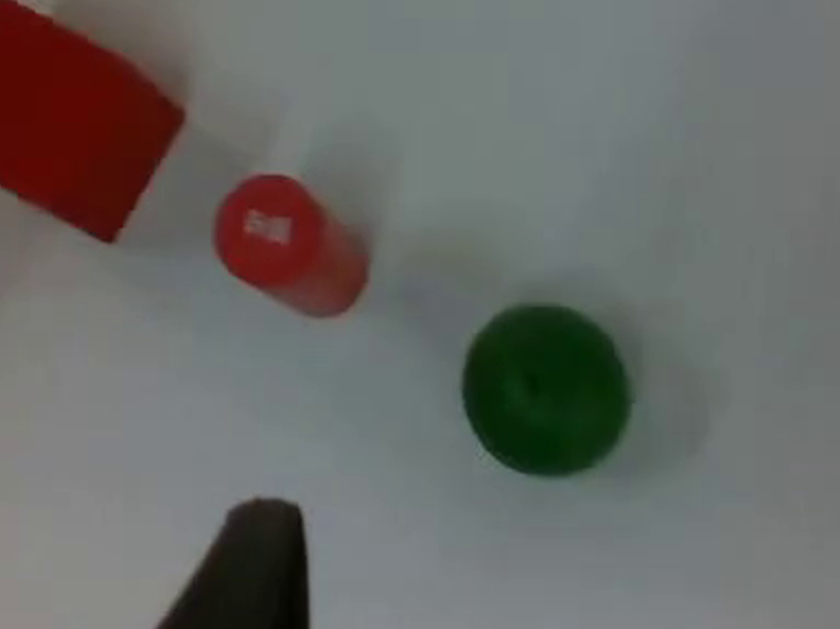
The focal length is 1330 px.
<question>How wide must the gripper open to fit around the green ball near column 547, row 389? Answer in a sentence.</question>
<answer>The true width of the green ball near column 547, row 389 is 42 mm.</answer>
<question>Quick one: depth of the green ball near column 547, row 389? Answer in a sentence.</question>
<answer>In this image, the depth of the green ball near column 547, row 389 is roughly 333 mm.</answer>
